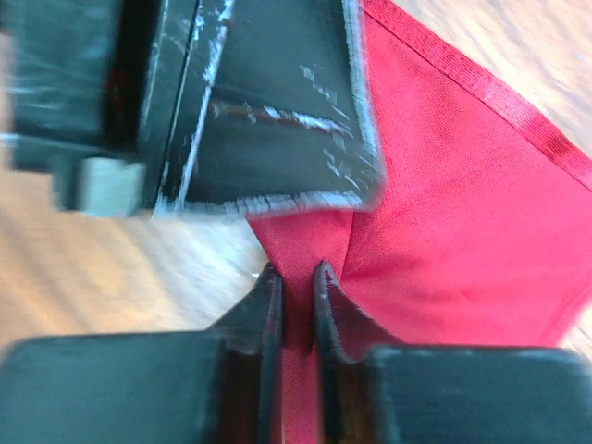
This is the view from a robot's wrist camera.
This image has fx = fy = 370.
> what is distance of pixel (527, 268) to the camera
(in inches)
Roughly 5.9 in from the viewpoint.
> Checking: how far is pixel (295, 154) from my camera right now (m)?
About 0.101 m from the camera.
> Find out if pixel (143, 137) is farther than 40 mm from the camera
Yes
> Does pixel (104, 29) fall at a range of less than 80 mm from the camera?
Yes
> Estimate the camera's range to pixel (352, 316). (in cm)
Pixel (352, 316) sits about 9.0 cm away.
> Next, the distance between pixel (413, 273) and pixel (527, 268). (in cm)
The distance is about 4.7 cm.
